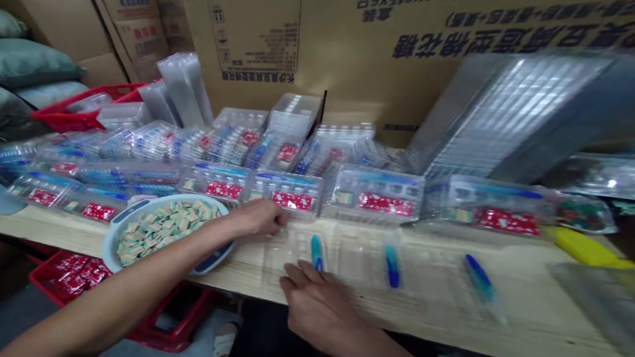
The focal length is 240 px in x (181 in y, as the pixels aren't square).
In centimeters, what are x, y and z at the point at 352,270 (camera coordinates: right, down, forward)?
(5.4, 20.6, 43.2)

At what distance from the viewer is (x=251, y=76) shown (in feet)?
2.24

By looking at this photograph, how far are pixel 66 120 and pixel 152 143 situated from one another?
0.57 m

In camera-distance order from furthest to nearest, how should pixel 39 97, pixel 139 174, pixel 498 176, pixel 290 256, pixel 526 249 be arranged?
1. pixel 39 97
2. pixel 498 176
3. pixel 526 249
4. pixel 139 174
5. pixel 290 256

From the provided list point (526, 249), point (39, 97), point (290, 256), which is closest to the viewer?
point (290, 256)

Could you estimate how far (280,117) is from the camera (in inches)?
23.66

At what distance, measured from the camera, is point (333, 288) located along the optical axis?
32.2 cm

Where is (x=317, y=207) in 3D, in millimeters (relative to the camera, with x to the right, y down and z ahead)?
(-4, 74, 482)

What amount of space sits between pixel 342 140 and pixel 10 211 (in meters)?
0.93

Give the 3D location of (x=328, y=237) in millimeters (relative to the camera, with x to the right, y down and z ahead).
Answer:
(17, 154, 491)

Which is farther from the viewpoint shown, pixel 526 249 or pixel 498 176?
pixel 498 176

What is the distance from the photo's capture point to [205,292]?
0.73 meters

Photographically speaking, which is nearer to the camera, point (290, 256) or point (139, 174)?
point (290, 256)

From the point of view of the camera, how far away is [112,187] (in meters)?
0.50

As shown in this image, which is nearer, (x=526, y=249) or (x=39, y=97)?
(x=526, y=249)

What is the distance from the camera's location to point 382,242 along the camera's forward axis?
0.49 metres

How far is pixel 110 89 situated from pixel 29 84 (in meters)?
0.32

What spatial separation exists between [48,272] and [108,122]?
66.5 centimetres

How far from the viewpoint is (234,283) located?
1.214 ft

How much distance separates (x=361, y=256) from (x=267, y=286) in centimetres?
18.1

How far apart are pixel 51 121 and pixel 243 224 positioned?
1.10 m

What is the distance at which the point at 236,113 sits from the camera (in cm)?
68.8

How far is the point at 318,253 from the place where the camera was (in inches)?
17.21
